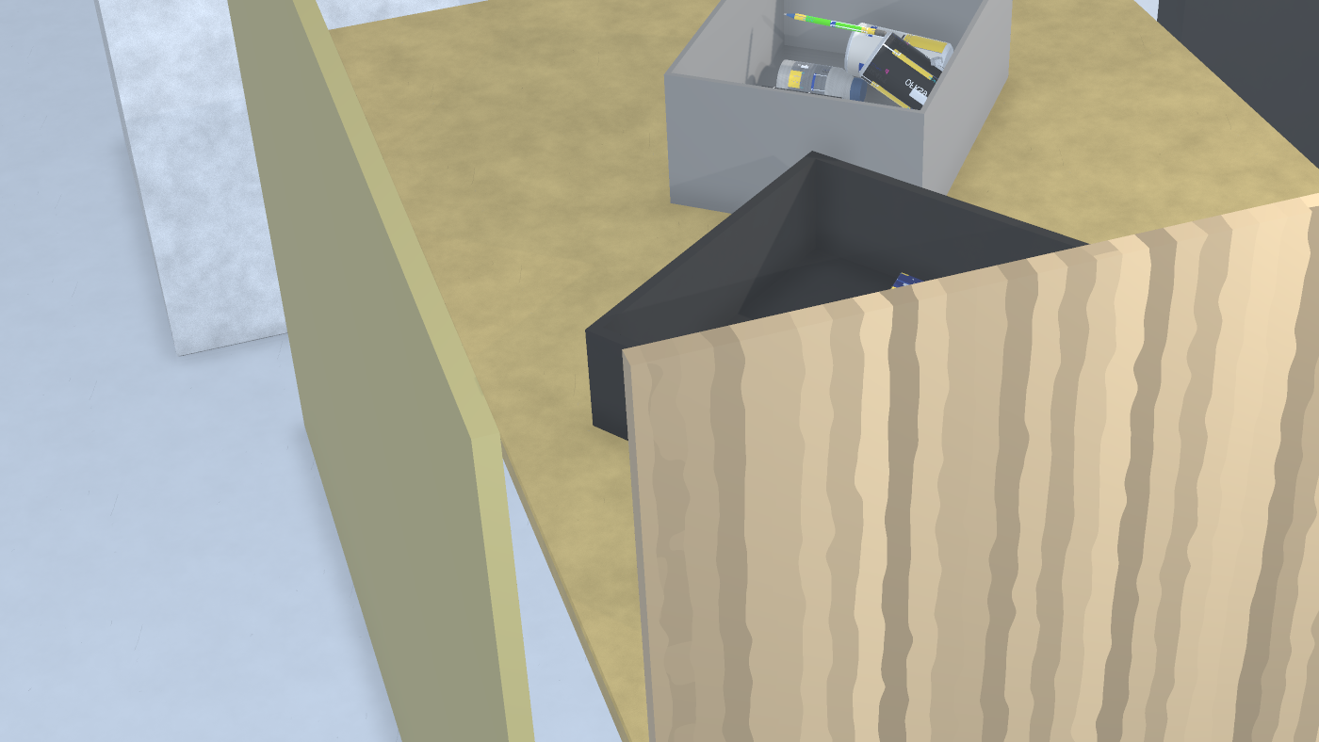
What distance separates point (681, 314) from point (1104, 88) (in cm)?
75.3

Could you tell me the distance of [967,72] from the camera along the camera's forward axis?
2519 mm

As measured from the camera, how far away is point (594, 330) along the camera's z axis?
2151 mm

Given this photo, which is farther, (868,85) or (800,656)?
(868,85)

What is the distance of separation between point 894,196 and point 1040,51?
1.831 feet

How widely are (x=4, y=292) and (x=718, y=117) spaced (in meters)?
1.653

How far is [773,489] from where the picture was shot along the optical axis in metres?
1.586

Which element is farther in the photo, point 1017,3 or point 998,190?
point 1017,3

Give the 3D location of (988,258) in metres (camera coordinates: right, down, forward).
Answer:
(0.346, -0.118, 2.308)

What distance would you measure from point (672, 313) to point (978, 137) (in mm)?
578

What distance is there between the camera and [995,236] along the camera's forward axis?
7.505 ft

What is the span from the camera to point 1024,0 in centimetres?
291.2

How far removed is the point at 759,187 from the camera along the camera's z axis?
2492 mm

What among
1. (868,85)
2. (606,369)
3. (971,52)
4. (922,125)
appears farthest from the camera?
(868,85)

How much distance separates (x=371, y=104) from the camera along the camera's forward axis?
9.083 ft

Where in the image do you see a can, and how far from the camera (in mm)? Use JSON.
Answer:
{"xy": [901, 72], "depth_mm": 2601}

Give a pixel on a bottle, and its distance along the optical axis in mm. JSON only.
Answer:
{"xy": [821, 80], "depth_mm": 2679}

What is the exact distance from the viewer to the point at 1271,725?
6.333ft

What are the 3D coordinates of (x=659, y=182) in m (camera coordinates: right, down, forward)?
(-0.001, -0.223, 2.590)
